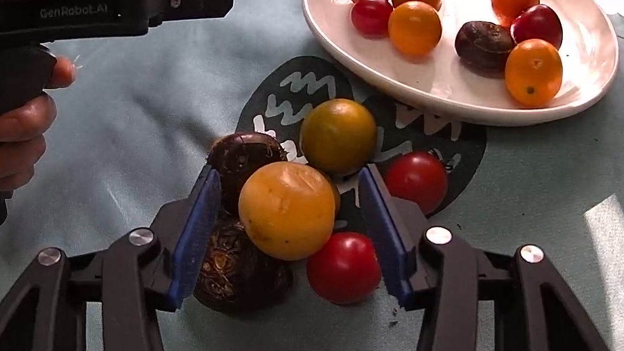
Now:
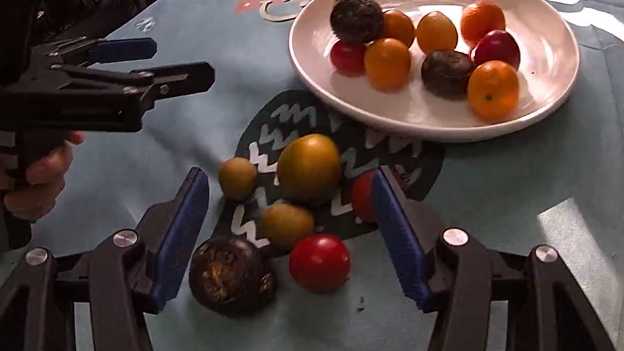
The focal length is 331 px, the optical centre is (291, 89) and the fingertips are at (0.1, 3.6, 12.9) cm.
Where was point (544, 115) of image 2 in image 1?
[594, 103]
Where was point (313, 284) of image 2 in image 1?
[336, 295]
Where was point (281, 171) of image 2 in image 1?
[307, 140]
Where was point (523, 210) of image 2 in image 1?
[570, 206]
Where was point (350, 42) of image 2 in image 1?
[374, 3]
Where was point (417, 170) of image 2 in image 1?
[456, 156]
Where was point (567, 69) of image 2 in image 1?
[607, 56]
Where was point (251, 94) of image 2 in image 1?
[255, 59]
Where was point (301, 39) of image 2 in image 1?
out of view
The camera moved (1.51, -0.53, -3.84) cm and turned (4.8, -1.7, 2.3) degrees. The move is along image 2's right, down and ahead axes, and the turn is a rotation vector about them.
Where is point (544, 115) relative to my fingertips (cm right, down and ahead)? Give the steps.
In image 1: (594, 103)
Lens distortion: too large to triangulate
Depth ≈ 15.4 cm
Right of the camera ≈ 15.1 cm
Down from the camera ≈ 1.6 cm
Offset = (right, down, depth) − fingertips = (15.1, 1.6, 15.4) − (0.1, 3.6, 12.9) = (15.0, -2.0, 2.5) cm
If I closed now, would that point be between the fingertips? no
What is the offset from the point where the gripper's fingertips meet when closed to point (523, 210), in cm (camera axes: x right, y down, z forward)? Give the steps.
In image 1: (570, 206)
Lens distortion: too large to triangulate
Depth ≈ 14.3 cm
Right of the camera ≈ 13.0 cm
Down from the camera ≈ 6.8 cm
Offset = (right, down, depth) − fingertips = (13.0, 6.8, 14.3) − (0.1, 3.6, 12.9) = (12.9, 3.2, 1.4) cm
If I closed now, would that point be between the fingertips? no
